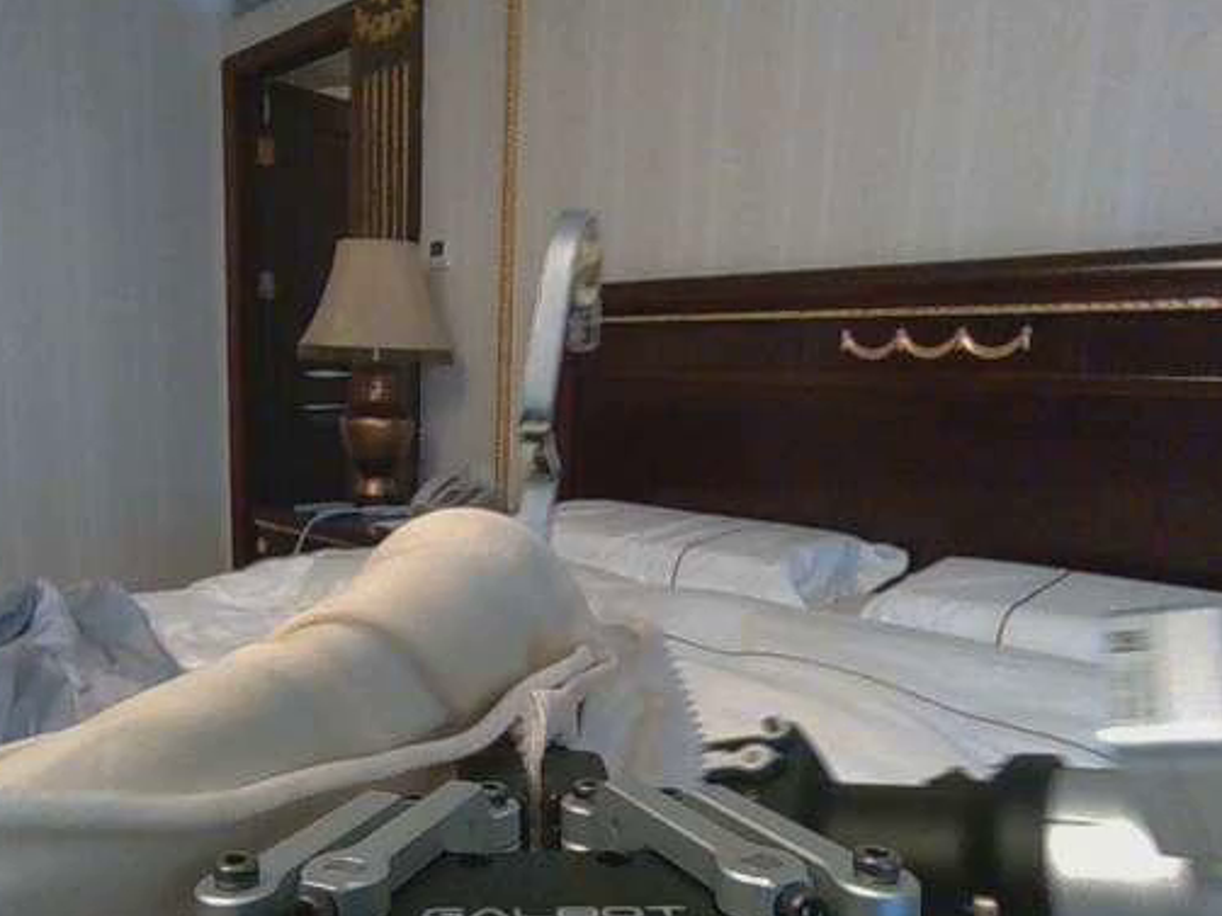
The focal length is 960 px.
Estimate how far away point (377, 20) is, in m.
2.817
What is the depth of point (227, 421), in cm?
376.5
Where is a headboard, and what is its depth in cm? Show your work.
Pixel: (1021, 409)
Opposite edges: (902, 266), (902, 545)
Apparent size = 545 − 266 = 279 px
True size ≈ 52.5 cm
Distance = focal length × true size ÷ apparent size = 960 × 52.5 ÷ 279 = 180.6 cm
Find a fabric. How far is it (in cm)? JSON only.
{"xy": [800, 567], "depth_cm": 168.7}
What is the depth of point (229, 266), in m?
3.603
